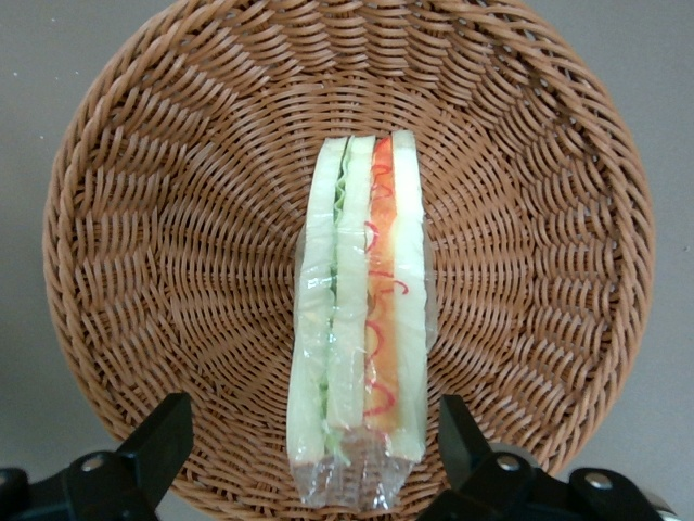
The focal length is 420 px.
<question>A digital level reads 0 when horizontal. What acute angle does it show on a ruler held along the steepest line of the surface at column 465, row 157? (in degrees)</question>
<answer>7</answer>
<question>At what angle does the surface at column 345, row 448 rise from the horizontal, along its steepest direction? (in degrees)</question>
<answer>10</answer>
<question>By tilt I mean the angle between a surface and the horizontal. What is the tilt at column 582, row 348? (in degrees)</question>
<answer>60</answer>
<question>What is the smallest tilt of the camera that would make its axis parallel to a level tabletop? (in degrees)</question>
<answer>80</answer>
